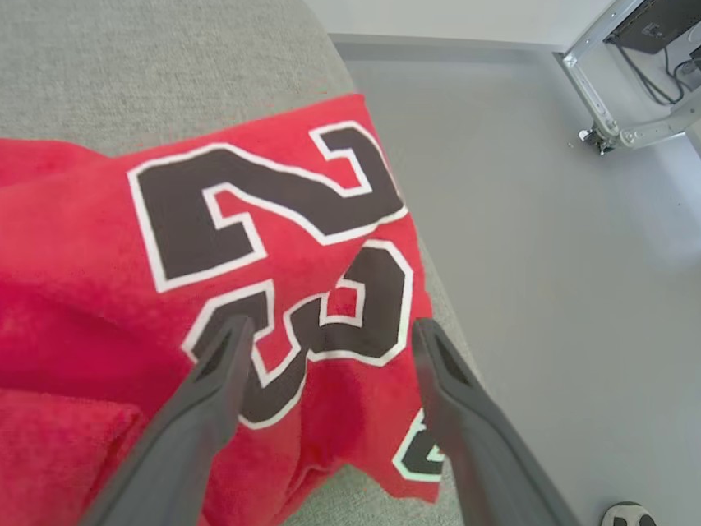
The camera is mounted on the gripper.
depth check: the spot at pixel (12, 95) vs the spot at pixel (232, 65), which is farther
spot at pixel (232, 65)
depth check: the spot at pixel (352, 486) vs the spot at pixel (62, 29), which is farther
spot at pixel (62, 29)
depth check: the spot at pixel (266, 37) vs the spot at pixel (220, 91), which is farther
spot at pixel (266, 37)
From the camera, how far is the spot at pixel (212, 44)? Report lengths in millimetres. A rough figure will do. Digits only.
250
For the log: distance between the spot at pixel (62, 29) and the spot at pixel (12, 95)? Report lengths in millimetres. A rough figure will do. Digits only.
59
